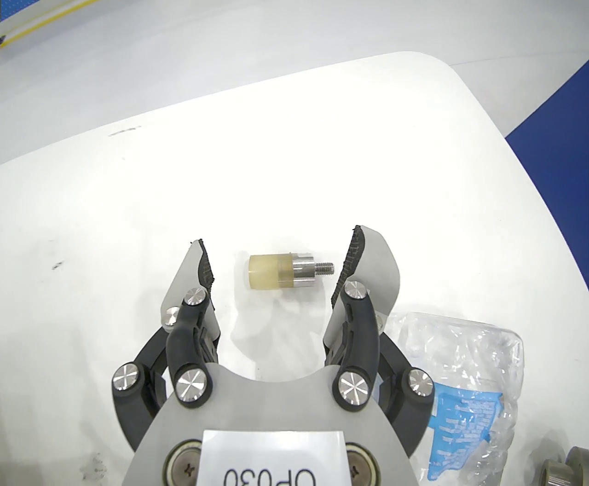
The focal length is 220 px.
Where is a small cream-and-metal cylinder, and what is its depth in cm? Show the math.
Pixel: (275, 273)
Edges: (248, 273), (334, 268)
Apparent size = √((334 - 248)² + (273 - 268)²) = 86 px
Physical size ≈ 6.2 cm
Depth = focal length · physical size / apparent size = 220 · 6.2 / 86 = 15.9 cm
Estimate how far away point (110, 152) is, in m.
0.218
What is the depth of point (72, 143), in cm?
22.6
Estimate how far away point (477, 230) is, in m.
0.172
